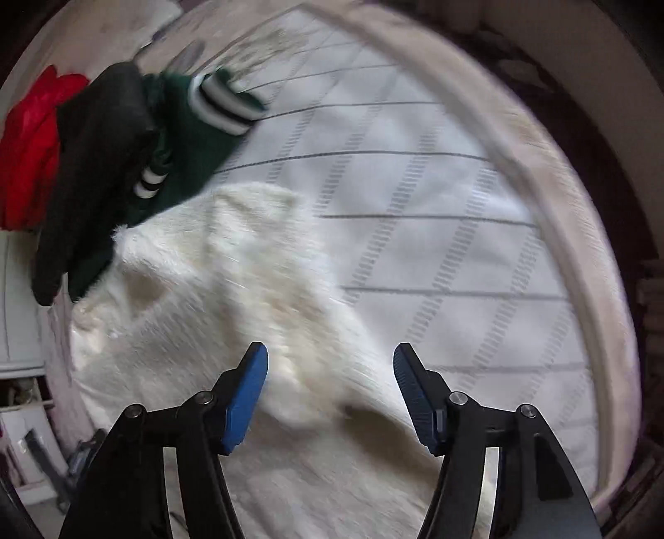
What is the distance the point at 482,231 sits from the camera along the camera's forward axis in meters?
0.168

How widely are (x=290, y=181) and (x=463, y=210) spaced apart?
0.148 meters

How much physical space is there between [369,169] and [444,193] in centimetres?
6.5

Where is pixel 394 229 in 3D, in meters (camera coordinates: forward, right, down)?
(0.187, 0.052, -0.039)

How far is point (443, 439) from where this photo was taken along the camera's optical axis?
6.1 centimetres

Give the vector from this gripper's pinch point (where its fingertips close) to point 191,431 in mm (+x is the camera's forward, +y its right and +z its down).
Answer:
(-71, -41, 8)

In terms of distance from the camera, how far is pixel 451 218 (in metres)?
0.176

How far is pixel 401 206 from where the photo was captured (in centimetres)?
18.8

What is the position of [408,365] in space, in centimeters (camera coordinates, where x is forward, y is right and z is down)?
(9.6, 3.3, 3.4)

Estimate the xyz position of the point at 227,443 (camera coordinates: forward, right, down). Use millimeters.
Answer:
(61, -30, 49)

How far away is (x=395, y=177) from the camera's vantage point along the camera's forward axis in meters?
0.191

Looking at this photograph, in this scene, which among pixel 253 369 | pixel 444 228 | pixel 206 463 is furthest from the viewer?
pixel 444 228

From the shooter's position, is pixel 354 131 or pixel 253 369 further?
pixel 354 131

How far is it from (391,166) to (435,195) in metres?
0.043

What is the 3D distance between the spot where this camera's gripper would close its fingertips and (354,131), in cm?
19.0

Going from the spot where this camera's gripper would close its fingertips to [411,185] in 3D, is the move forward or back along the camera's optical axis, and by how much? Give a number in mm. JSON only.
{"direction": "forward", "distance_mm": 58}

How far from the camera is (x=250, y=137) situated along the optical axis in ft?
0.767

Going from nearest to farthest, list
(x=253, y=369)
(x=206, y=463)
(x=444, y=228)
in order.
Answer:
(x=206, y=463) < (x=253, y=369) < (x=444, y=228)

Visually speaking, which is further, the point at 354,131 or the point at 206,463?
the point at 354,131

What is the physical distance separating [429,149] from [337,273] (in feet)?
0.440

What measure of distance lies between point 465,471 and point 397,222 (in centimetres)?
17.2

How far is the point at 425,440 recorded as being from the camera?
2.67 inches

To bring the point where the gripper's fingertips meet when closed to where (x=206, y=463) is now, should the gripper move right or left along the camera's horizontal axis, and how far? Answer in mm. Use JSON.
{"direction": "left", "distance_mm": 32}

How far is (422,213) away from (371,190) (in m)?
0.045

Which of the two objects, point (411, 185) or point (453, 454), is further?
point (411, 185)

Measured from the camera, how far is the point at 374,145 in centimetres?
19.8

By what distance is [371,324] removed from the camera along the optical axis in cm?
18.4
